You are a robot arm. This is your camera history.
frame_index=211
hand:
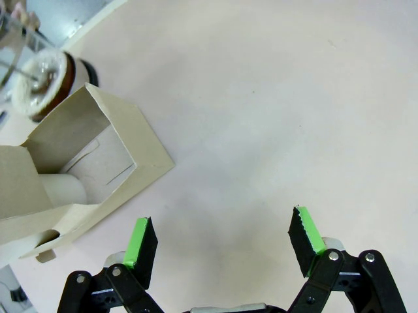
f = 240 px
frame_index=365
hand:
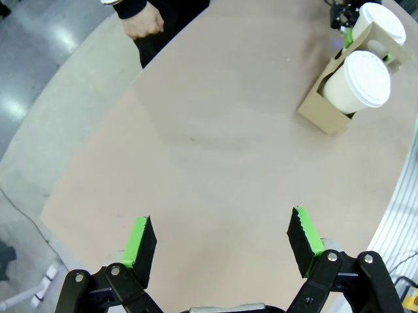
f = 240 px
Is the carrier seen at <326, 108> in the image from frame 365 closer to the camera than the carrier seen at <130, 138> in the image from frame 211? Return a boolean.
False

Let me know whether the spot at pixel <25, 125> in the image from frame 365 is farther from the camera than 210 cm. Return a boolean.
False

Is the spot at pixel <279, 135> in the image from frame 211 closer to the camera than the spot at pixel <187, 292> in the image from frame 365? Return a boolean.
True

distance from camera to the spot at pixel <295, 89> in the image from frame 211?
23.2 cm

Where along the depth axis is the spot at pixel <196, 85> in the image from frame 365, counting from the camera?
45.4 cm

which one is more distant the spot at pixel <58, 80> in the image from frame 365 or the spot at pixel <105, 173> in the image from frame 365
The spot at pixel <58, 80> in the image from frame 365

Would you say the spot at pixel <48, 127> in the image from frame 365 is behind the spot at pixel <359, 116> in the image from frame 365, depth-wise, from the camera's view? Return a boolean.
True

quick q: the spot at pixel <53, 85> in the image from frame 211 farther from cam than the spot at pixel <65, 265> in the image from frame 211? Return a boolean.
False

